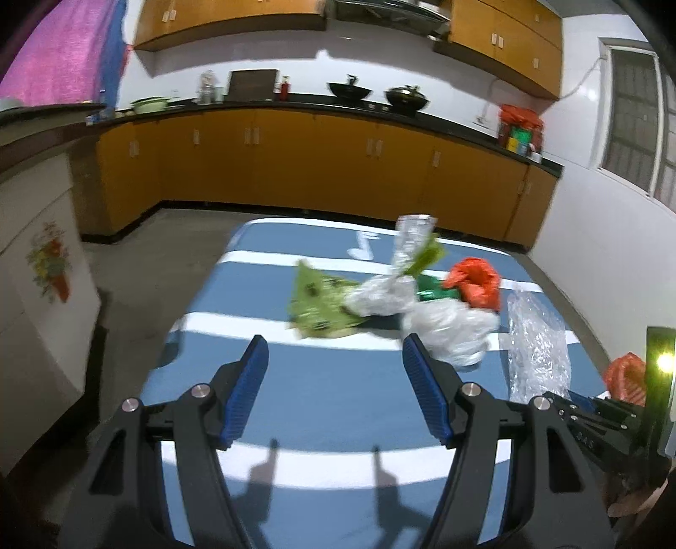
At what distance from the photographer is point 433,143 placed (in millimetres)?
1373

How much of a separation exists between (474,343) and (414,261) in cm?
10.9

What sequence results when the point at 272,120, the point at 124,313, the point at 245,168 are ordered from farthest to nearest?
1. the point at 245,168
2. the point at 272,120
3. the point at 124,313

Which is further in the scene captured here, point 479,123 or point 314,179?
point 479,123

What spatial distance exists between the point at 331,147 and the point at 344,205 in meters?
0.39

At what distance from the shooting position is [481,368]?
226 millimetres

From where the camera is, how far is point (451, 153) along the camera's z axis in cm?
139.7

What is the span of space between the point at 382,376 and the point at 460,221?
1.74 metres

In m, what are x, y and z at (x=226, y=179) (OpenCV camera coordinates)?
(-0.719, -0.634, 1.507)

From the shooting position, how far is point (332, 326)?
25.1cm

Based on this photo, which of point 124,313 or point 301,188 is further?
point 301,188

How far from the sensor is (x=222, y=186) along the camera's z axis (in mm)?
1531

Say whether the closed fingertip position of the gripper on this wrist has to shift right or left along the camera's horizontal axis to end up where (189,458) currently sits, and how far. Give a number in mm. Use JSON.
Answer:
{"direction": "left", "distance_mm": 36}

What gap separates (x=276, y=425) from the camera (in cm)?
16.3

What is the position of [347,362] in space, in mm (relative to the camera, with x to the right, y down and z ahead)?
(10, 77, 221)

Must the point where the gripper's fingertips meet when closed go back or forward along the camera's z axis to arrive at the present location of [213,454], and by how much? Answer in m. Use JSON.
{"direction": "back", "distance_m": 0.082}

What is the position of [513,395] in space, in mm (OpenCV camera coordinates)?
(178, 120, 196)

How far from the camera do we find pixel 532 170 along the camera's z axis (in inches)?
54.28

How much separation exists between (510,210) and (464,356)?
1.89 meters

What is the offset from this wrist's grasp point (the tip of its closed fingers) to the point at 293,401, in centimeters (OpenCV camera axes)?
(-3.3, 6.2, 5.2)

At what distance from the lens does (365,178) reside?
152.1cm

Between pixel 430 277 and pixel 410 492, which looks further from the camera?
pixel 430 277

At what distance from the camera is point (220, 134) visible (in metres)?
1.33

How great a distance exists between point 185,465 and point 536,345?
1.055 ft

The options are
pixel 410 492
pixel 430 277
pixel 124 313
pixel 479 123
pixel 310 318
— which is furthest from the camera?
pixel 479 123

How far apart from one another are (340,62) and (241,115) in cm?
91.9

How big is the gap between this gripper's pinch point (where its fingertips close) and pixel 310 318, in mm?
116
